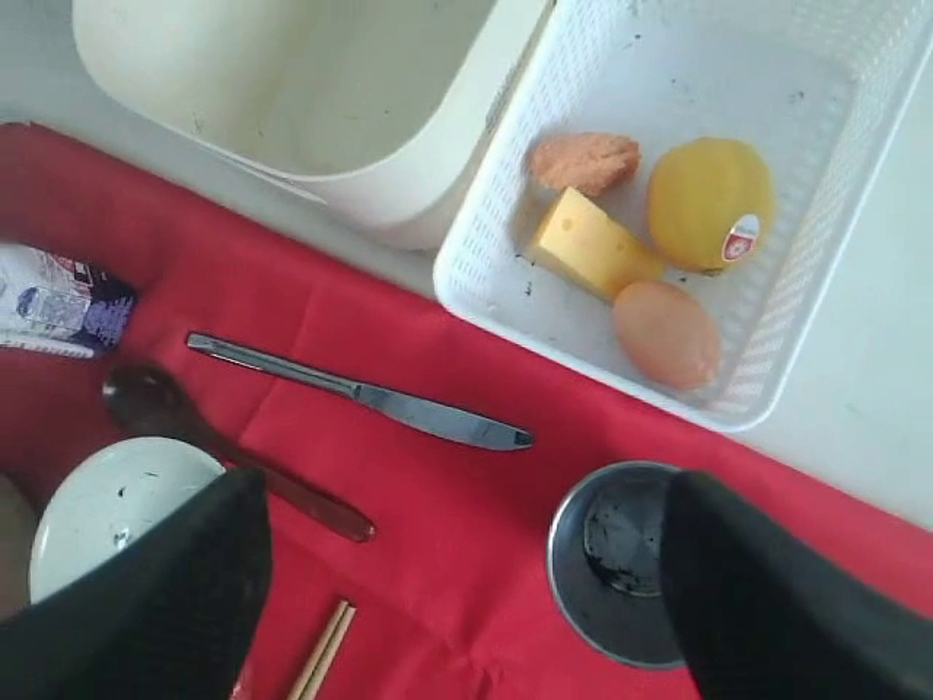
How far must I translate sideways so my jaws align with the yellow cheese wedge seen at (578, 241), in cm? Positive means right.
+5.9
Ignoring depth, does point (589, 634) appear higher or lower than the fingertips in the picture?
lower
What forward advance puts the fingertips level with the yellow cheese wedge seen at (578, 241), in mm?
239
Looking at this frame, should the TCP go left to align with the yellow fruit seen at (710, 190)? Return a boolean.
false
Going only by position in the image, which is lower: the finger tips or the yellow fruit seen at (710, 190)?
the finger tips
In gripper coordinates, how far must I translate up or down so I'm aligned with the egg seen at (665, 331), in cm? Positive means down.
+5.0
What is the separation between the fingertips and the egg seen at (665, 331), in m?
0.238
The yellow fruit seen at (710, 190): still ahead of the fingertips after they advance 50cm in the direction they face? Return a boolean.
false
